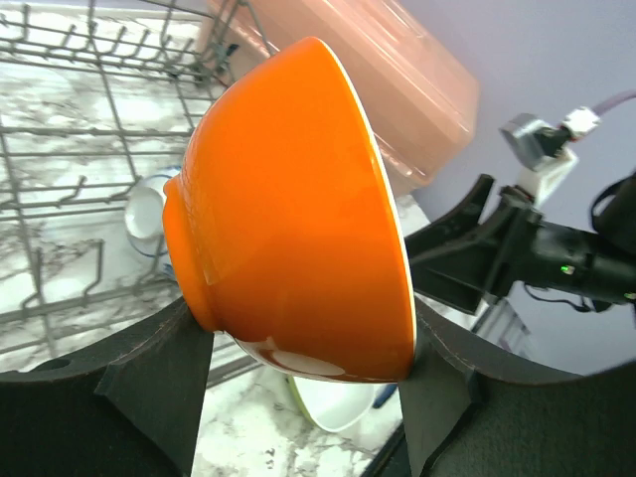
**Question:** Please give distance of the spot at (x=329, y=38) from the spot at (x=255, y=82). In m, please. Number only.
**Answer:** 0.47

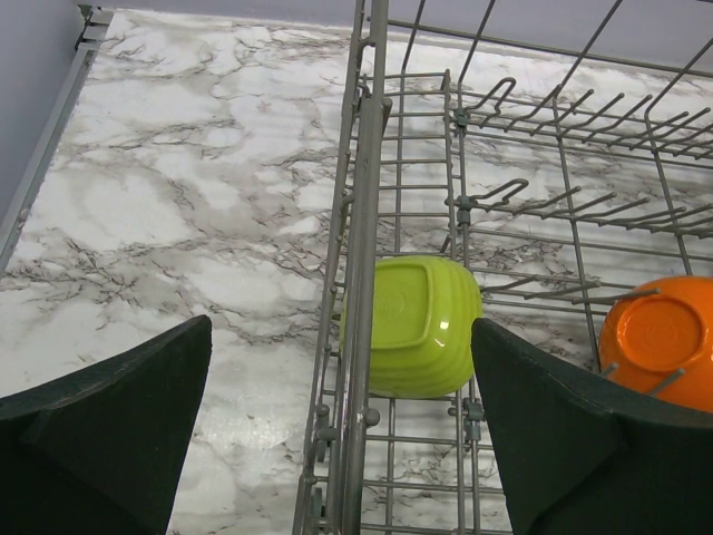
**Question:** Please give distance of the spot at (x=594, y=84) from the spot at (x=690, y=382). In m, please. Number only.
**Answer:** 0.44

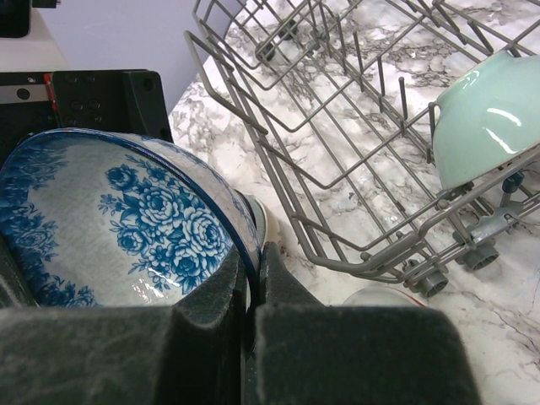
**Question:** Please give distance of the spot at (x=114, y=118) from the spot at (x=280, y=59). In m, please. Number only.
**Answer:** 0.44

